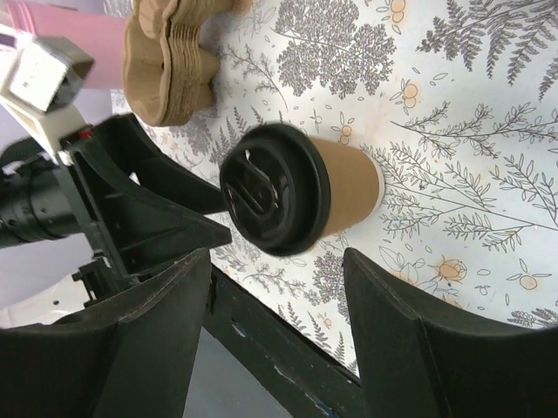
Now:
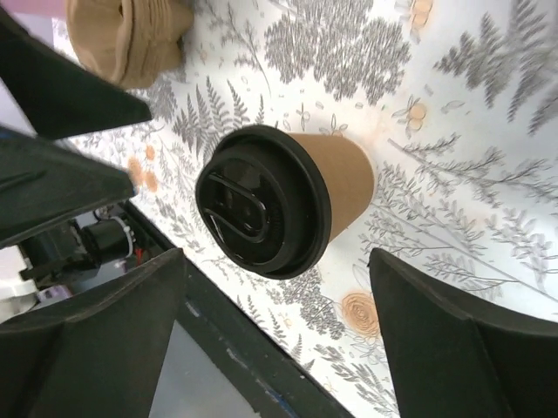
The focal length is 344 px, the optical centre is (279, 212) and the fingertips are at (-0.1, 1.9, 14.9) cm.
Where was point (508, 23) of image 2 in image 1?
[468, 2]
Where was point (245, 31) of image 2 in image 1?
[261, 63]
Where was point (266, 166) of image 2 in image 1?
[276, 150]
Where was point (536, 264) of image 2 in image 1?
[547, 202]
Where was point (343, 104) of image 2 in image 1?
[348, 100]
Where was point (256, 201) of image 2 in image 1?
[267, 182]
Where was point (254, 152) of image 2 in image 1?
[267, 141]
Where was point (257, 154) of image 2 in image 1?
[270, 142]
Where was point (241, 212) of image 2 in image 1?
[255, 194]
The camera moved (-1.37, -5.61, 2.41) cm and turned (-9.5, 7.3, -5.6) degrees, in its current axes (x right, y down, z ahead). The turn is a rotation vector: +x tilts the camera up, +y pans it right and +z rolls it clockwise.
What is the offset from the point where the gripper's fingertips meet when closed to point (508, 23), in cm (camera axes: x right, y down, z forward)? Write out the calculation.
Same point in image 1: (468, 2)
Lens distortion: small
Corrected for the turn = (468, 2) rotated by (9.5, -7.3, 5.6) degrees = (455, -48)
Shift in y = -48 - 23 = -71 px
Pixels from centre = -48 - 212 = -260 px
Depth = (focal length * move down - pixels from centre * move ahead) / shift = (344 * (-5.61) - (-260) * 2.41) / (-71) = (-1929.84 - (-626.6)) / (-71) = -1303.24 / (-71) = 18.4 cm
Right of the camera ≈ 12.5 cm
Down from the camera ≈ -10.3 cm
From the fingertips = (right, down, depth) - fingertips = (12.5, -10.3, 18.4) - (-0.1, 1.9, 14.9) = (12.6, -12.2, 3.5) cm
Would closing now pinch that exact spot? no
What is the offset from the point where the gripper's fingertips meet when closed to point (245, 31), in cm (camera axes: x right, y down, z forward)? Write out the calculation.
Same point in image 1: (261, 63)
Lens distortion: small
Corrected for the turn = (261, 63) rotated by (9.5, -7.3, 5.6) degrees = (232, -17)
Shift in y = -17 - 31 = -48 px
Pixels from centre = -17 - 212 = -229 px
Depth = (focal length * move down - pixels from centre * move ahead) / shift = (344 * (-5.61) - (-229) * 2.41) / (-48) = (-1929.84 - (-551.89)) / (-48) = -1377.95 / (-48) = 28.7 cm
Right of the camera ≈ -2.9 cm
Down from the camera ≈ -15.2 cm
From the fingertips = (right, down, depth) - fingertips = (-2.9, -15.2, 28.7) - (-0.1, 1.9, 14.9) = (-2.8, -17.1, 13.8) cm
Would closing now pinch that exact spot? no
